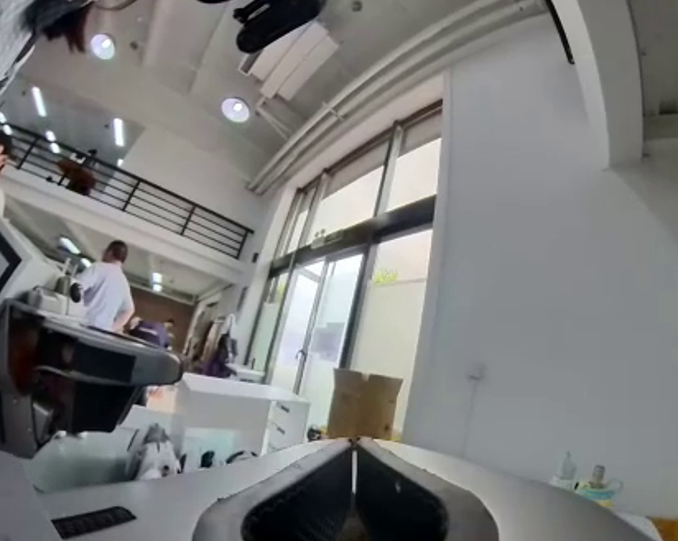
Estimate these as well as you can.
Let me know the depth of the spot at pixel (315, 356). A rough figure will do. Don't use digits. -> nine feet
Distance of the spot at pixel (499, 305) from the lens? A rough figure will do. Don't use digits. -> four feet
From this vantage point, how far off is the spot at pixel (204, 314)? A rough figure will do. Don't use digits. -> nineteen feet
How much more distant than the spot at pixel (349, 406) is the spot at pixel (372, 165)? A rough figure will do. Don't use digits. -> eight feet
